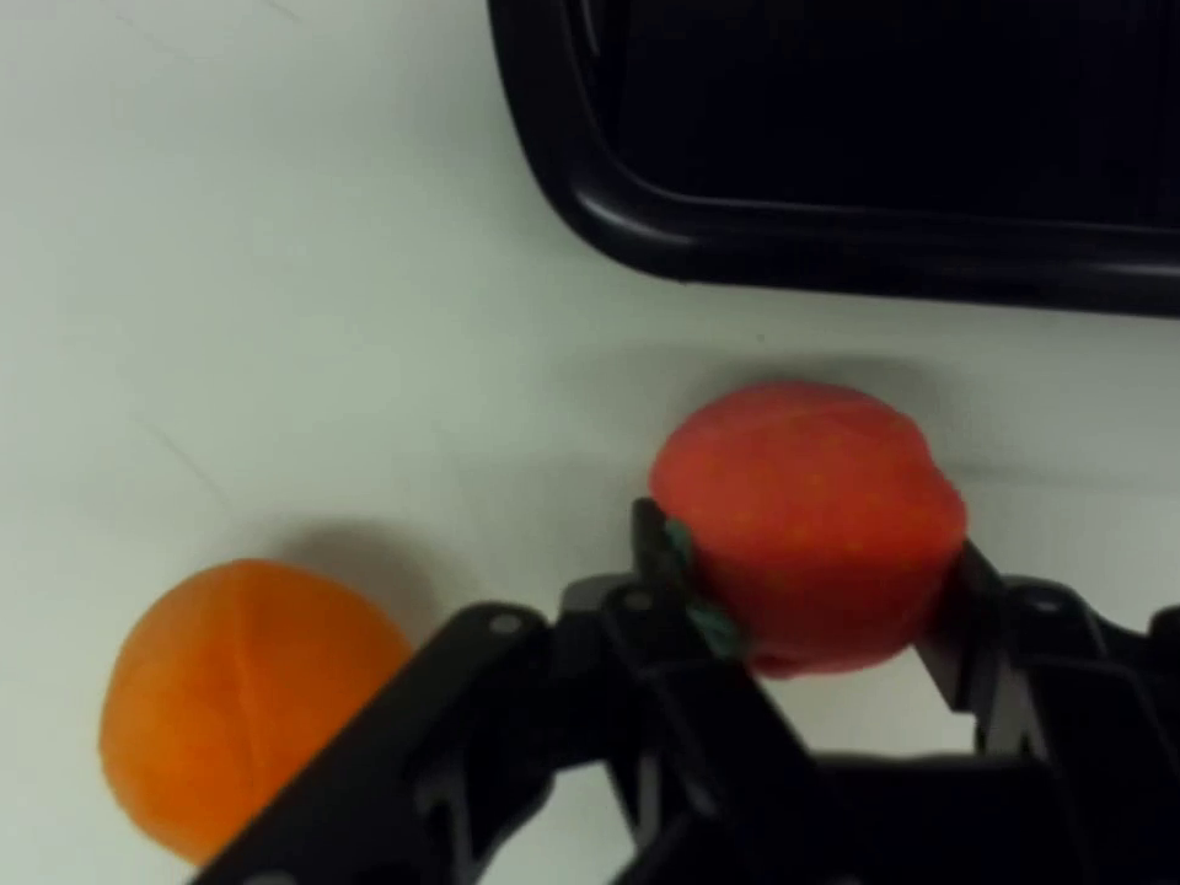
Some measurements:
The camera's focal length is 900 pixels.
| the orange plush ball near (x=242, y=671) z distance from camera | 15.5 centimetres |
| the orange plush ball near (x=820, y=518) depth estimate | 13.6 centimetres |
